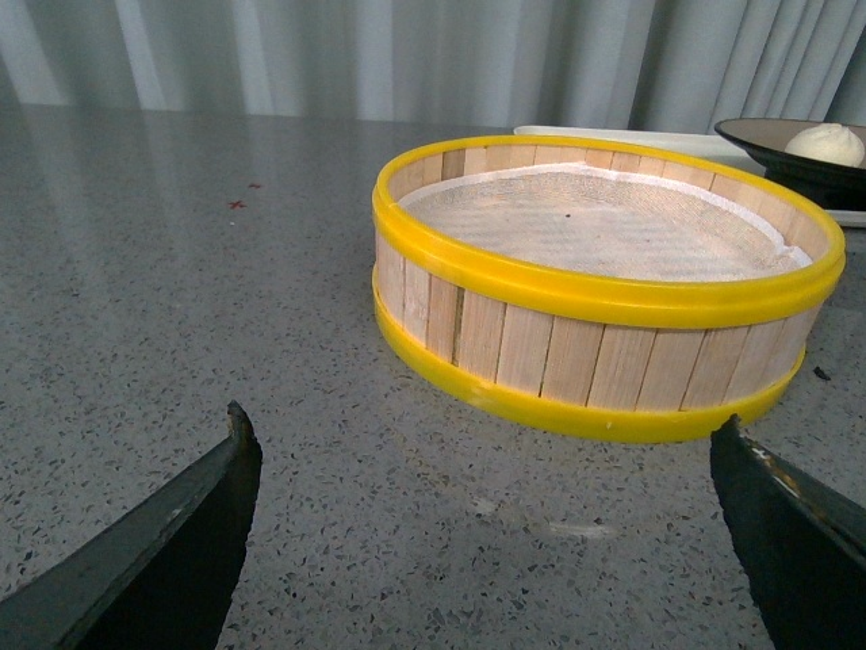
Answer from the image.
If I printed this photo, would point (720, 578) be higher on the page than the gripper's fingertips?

No.

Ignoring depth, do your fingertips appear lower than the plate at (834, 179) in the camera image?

Yes.

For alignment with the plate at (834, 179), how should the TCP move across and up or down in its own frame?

You'd move 28.7 centimeters right and 2.9 centimeters down.

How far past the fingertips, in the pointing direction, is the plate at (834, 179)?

Still 31.9 centimeters.

